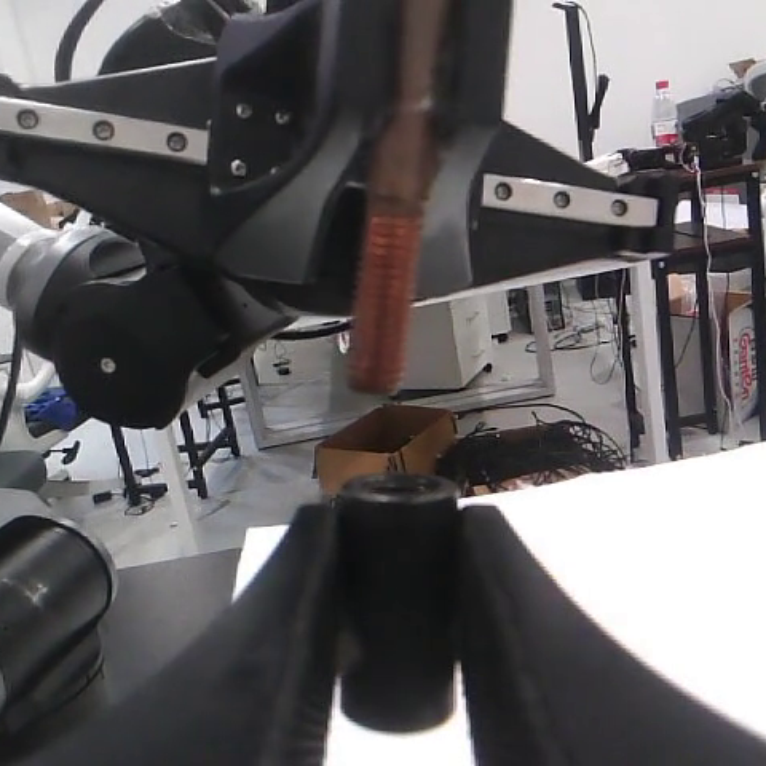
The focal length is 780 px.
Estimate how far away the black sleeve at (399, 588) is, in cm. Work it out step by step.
True span: about 3.4 cm
Endpoints: (395, 474), (405, 732)
Span in pixels = sqrt((405 - 395)^2 + (732 - 474)^2) = 258 px
Distance = focal length * true span / span in pixels = 780 * 3.4 / 258 = 10.3 cm
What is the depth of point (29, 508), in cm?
40.9
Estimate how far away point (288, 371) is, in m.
3.74
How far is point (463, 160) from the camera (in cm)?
11.8
